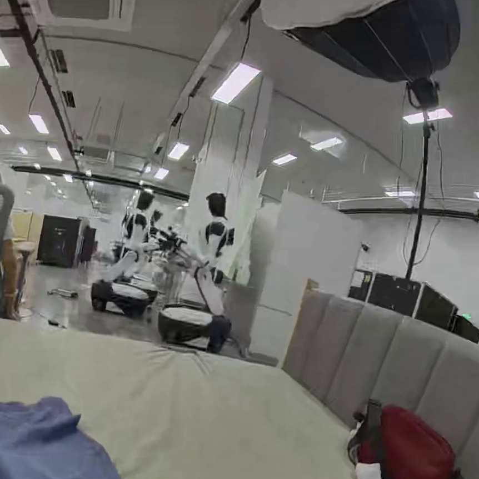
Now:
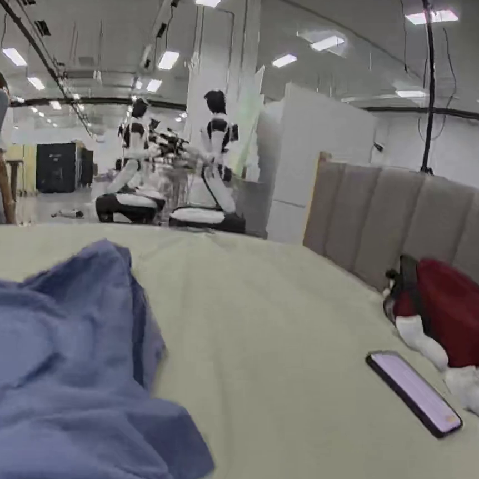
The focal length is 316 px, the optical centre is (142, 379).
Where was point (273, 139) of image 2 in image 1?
[265, 244]
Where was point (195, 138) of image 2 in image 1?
[193, 239]
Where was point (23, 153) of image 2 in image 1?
[31, 222]
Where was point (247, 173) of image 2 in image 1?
[238, 275]
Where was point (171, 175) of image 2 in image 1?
[166, 268]
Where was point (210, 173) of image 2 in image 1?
[203, 274]
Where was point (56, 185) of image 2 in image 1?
[57, 258]
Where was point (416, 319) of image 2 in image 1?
[375, 466]
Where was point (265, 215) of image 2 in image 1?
[251, 319]
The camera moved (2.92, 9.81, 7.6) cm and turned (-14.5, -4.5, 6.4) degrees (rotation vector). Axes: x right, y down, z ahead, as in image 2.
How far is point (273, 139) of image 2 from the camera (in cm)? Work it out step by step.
In image 1: (265, 244)
Lens distortion: too large to triangulate
Estimated depth ≈ 230.2 cm
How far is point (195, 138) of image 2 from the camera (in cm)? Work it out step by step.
In image 1: (193, 239)
Lens distortion: too large to triangulate
Estimated depth ≈ 219.0 cm
